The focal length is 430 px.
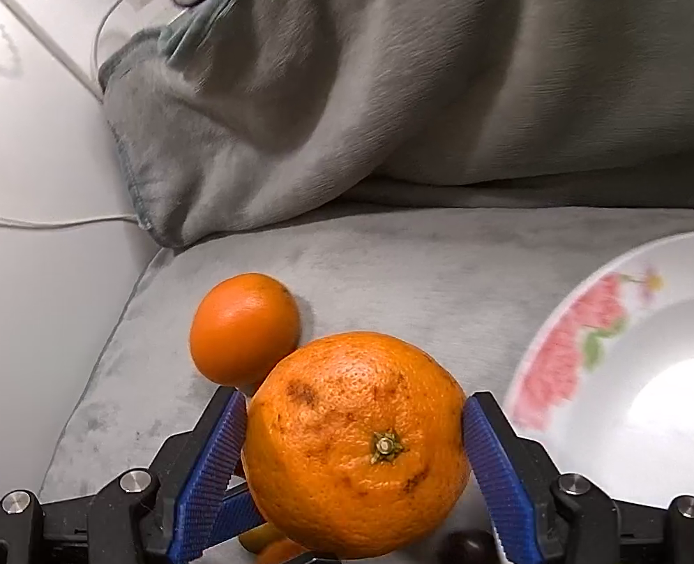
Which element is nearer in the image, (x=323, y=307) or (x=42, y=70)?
(x=323, y=307)

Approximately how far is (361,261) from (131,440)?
9.32 inches

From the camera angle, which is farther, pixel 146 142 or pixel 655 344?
pixel 146 142

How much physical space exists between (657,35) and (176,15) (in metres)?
0.300

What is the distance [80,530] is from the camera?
6.2cm

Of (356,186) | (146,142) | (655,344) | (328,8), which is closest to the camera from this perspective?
(655,344)

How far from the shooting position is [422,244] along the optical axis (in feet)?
0.862

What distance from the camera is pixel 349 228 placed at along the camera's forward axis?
304 millimetres

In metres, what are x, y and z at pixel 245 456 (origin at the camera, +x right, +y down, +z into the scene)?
(-0.030, 0.052, 0.117)

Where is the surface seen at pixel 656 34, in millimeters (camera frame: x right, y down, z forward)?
(120, -97, 113)

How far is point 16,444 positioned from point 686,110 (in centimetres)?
59.1

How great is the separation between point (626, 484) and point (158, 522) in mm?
161

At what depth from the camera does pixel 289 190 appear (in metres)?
0.306

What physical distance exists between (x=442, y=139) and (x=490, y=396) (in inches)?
6.39

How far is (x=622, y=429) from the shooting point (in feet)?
0.461

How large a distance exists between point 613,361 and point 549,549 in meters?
0.119

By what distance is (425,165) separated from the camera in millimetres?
258

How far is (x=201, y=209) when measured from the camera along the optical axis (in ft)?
1.244

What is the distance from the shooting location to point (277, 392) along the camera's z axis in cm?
11.7

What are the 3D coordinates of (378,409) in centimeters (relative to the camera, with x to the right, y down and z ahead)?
(0.8, 3.3, 10.9)

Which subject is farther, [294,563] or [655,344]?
[655,344]

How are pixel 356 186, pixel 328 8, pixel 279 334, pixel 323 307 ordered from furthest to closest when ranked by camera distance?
pixel 356 186 > pixel 323 307 > pixel 279 334 > pixel 328 8

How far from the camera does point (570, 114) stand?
16.5 centimetres
